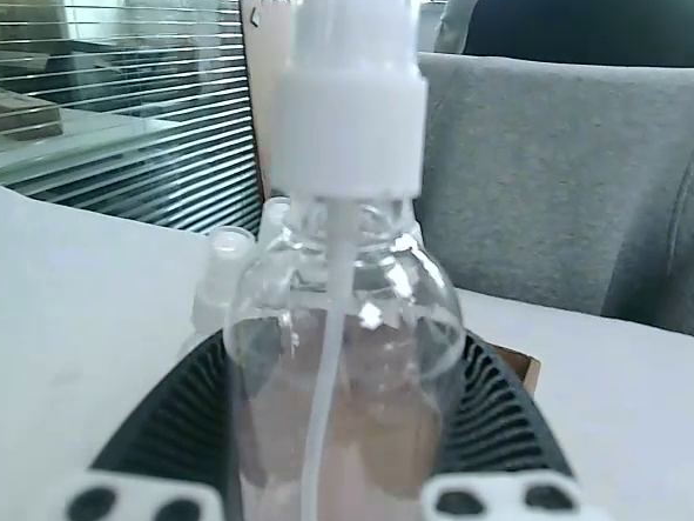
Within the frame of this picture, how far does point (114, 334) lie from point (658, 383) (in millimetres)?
407

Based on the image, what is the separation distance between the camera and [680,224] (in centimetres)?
42.9

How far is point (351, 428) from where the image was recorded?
9.5 centimetres

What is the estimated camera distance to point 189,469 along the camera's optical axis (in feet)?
0.272

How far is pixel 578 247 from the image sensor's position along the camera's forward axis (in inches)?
17.83

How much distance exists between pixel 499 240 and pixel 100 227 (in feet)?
1.496

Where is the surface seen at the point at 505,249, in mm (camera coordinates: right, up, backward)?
(142, 9, -472)

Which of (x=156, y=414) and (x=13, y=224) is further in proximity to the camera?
(x=13, y=224)

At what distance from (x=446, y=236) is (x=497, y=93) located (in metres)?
0.132

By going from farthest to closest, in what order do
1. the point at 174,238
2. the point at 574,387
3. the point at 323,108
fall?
the point at 174,238
the point at 574,387
the point at 323,108

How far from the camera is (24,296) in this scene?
1.543ft

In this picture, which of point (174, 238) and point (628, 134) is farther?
point (174, 238)

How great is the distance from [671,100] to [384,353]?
423 millimetres

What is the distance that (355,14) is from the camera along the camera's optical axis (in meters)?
0.075

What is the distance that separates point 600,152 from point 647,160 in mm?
35

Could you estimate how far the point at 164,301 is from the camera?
1.537 feet

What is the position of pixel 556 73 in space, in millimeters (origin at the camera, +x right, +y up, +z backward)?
(172, 154, -435)

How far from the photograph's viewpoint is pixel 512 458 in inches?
3.17

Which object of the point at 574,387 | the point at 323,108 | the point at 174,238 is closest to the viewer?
the point at 323,108

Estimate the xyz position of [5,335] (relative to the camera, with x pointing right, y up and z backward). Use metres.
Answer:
(-0.262, -0.058, -0.412)

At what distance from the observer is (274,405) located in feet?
0.315

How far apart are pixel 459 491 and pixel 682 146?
434 mm

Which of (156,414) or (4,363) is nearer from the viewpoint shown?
(156,414)
